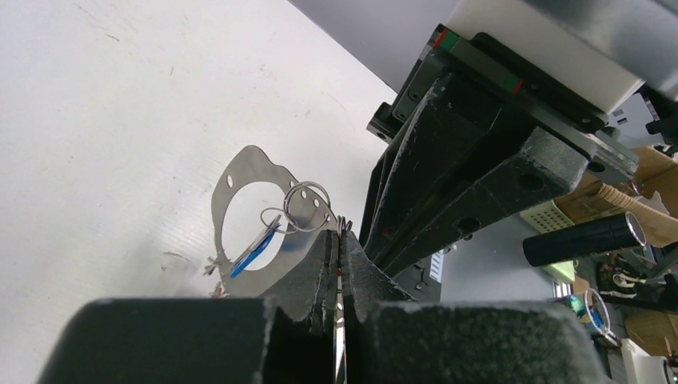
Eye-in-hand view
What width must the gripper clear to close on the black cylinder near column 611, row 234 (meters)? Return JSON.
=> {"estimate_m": 0.066}
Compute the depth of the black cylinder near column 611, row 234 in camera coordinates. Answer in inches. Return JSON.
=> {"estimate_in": 26.3}
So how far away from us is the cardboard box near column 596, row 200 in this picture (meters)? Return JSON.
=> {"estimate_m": 0.713}
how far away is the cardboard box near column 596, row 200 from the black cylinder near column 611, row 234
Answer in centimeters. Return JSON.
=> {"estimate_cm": 7.9}
